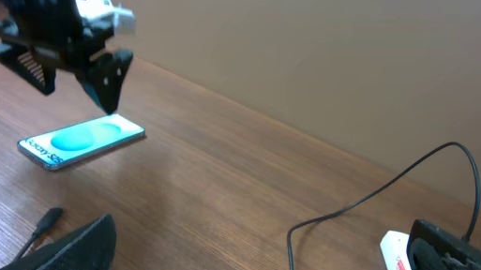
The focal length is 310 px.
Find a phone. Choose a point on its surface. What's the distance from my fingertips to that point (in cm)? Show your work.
Where the fingertips would meet: at (261, 233), depth ≈ 9.5 cm
Phone: at (60, 147), depth ≈ 37.3 cm
Ahead = object depth − fingertip depth = 37.3 − 9.5 = 27.8 cm
Right of the fingertips ≈ -24.9 cm
Down from the fingertips ≈ -0.3 cm
Distance = √(ahead² + right² + down²) = √(27.8² + (-24.9)² + (-0.3)²) = 37.3 cm
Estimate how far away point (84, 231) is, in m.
0.079
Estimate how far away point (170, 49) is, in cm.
72.6
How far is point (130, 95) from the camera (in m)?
0.568
